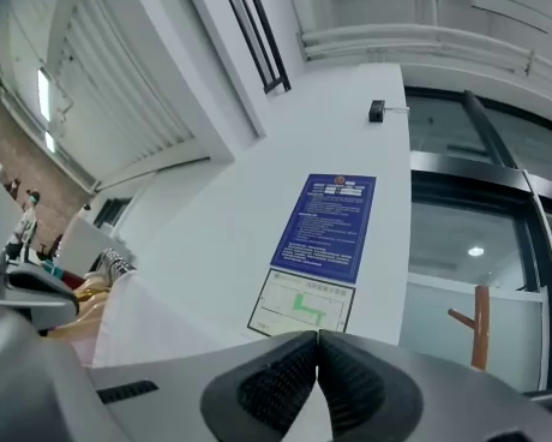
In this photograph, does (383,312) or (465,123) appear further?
(465,123)

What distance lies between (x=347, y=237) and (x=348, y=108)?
1061mm

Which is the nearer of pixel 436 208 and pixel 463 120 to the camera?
pixel 436 208

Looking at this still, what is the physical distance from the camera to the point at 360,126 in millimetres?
936

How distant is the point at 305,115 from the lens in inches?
50.23

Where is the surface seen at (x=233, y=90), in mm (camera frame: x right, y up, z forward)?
(-309, 850, 1098)

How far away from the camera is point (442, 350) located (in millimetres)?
440

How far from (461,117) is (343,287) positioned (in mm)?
2680

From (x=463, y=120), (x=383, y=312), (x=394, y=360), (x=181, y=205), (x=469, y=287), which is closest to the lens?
(x=394, y=360)

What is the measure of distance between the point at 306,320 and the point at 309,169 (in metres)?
0.662

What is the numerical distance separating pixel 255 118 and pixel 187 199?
71.6cm

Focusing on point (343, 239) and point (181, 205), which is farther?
point (181, 205)

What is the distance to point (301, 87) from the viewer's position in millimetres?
1816

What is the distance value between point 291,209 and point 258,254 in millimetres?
222

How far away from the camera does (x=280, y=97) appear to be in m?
1.805

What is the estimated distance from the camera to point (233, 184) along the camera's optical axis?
1057 mm

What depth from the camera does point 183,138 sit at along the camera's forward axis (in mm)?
1717

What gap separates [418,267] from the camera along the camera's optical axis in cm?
73.3

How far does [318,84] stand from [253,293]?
2103mm

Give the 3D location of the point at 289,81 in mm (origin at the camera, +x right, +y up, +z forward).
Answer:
(95, 1771, 2045)

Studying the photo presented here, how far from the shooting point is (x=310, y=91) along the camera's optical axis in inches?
63.66

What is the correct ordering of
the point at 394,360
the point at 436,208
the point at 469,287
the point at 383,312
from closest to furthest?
the point at 394,360 → the point at 383,312 → the point at 469,287 → the point at 436,208

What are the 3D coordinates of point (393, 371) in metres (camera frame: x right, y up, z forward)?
(0.043, -0.058, 0.046)
